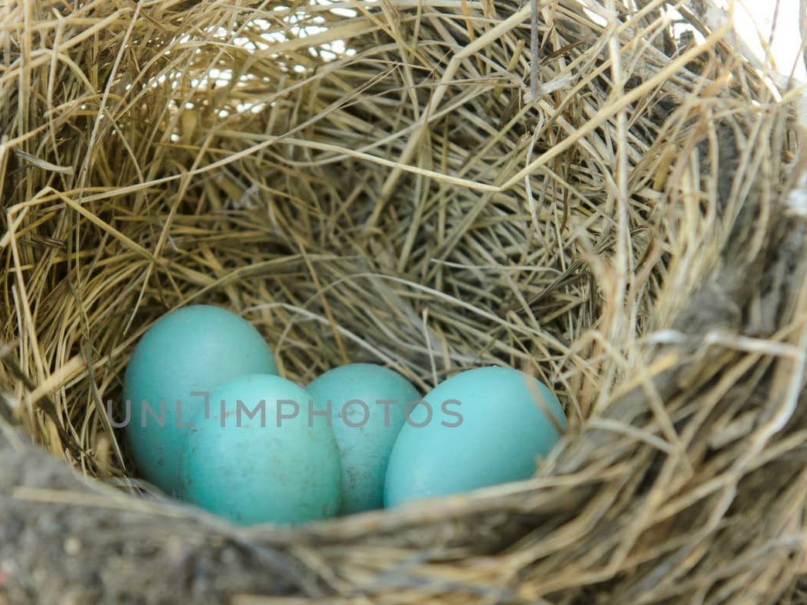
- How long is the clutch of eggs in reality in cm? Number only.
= 5.7
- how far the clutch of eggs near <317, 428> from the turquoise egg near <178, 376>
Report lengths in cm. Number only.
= 2.4
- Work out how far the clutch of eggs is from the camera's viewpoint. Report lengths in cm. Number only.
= 18.2
